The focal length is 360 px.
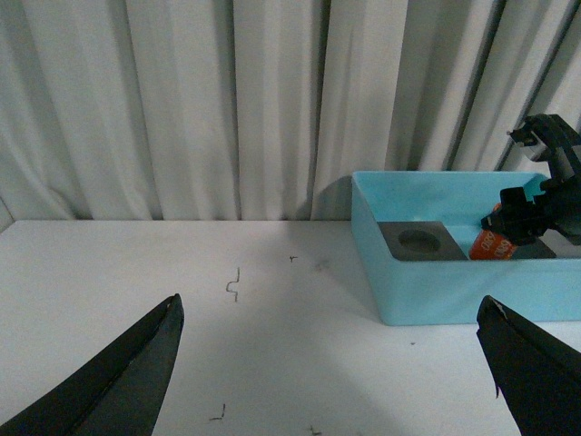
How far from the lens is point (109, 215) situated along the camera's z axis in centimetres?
62.2

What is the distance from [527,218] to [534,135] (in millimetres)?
81

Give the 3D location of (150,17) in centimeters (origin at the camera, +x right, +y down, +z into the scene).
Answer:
(-17.5, -25.7, 45.0)

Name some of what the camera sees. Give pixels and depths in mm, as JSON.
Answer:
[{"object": "blue box", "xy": [436, 291], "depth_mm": 397}]

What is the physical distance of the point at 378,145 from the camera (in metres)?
0.558

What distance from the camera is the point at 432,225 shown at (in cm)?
46.7

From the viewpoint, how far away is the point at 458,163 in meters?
0.583

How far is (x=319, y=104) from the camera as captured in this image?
524 millimetres

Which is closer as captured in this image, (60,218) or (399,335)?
(399,335)

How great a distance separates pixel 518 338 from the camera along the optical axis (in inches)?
3.27

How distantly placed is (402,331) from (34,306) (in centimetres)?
46.3

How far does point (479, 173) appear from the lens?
22.80 inches

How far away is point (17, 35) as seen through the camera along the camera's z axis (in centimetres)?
47.0

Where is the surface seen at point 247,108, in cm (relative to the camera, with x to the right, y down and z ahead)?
(-6.1, -16.3, 51.4)

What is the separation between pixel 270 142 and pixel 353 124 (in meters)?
0.124

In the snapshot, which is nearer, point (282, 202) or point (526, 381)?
point (526, 381)

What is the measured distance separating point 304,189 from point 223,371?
0.322 m

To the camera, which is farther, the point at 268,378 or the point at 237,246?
the point at 237,246
